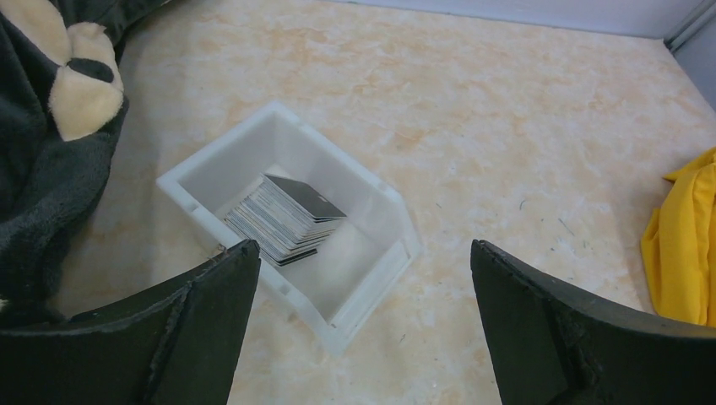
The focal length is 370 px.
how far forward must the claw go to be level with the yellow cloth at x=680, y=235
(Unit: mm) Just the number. 131
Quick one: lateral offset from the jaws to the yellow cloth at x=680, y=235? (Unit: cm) right: 32.3
